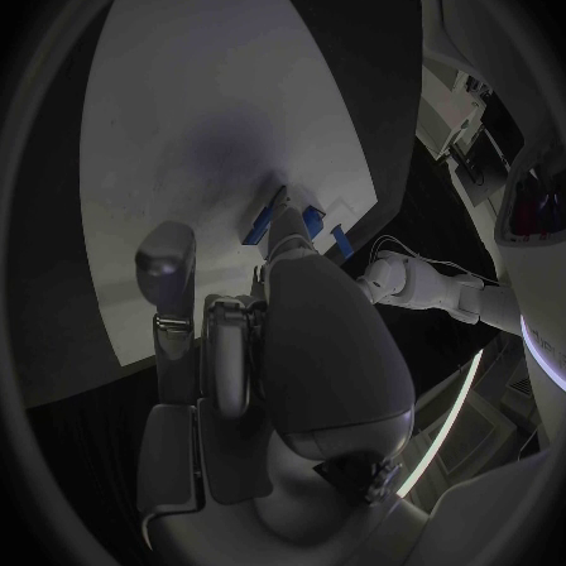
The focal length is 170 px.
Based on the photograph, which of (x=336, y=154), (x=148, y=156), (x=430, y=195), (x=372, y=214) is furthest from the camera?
(x=430, y=195)

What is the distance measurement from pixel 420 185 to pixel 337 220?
1.131 meters

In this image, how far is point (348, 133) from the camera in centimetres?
12.0

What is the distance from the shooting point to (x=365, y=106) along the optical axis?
0.104 m

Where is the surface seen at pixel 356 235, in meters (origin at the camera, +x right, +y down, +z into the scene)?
(0.207, -0.106, 0.442)

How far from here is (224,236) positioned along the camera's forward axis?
0.138 m

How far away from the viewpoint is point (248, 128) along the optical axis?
0.252 feet

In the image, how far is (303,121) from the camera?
92 mm

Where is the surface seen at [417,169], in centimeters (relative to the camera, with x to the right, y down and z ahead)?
(91.2, -61.0, 83.6)

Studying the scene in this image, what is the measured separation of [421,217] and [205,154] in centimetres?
133.0

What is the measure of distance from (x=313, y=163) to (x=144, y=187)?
12.5cm

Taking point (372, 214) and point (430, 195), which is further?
point (430, 195)

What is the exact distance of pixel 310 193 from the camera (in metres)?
0.163

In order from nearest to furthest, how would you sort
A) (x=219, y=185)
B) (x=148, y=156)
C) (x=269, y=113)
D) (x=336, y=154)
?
(x=148, y=156), (x=269, y=113), (x=219, y=185), (x=336, y=154)

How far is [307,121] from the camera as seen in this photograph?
93 millimetres

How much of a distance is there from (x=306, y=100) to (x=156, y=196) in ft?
0.322

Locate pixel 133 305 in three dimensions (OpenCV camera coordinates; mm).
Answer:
(-132, 16, 115)

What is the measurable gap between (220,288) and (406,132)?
299 mm

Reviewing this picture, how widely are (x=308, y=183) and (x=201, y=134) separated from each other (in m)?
0.106

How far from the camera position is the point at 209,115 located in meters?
0.060

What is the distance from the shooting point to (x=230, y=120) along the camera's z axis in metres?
0.068

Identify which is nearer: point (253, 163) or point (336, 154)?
point (253, 163)

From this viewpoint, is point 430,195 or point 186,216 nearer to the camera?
point 186,216
